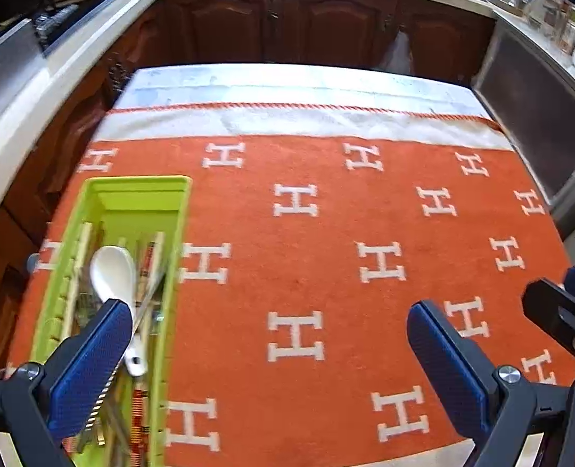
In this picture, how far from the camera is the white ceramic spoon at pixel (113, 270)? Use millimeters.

267 millimeters

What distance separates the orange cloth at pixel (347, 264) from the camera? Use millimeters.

319 millimeters

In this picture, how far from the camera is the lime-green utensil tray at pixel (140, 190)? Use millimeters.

314 millimeters

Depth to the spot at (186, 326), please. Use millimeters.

273 millimeters

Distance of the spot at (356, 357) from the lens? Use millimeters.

268 millimeters

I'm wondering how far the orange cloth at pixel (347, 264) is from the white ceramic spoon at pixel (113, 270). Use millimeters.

223 millimeters

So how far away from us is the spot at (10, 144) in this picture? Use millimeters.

267 millimeters

